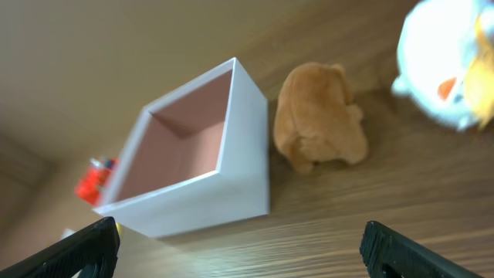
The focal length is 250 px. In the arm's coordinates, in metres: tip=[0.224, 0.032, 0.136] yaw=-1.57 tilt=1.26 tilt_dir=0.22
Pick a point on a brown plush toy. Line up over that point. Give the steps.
Brown plush toy: pixel (319, 136)
Going straight down, the gripper lands: below the picture
Gap right in the picture ~ 0.018 m
Gap up in the picture ~ 0.116 m
Picture right, in the arm's axes = (cos(yaw), sin(yaw)) = (cos(-1.57), sin(-1.57)) = (0.001, -1.000)
Picture up, in the arm's axes = (-sin(yaw), cos(yaw)) = (1.000, 0.001)
Move = gap right * picture right + gap up * picture up = 0.018 * (0.001, -1.000) + 0.116 * (1.000, 0.001) = (0.116, -0.018) m
Target = tip + move = (0.224, 0.032) + (0.116, -0.018) = (0.340, 0.014) m
Length of the move = sqrt(0.116**2 + (-0.018)**2) = 0.117 m
Lined up to begin with (within 0.02 m)? 0.117 >= 0.02, so no
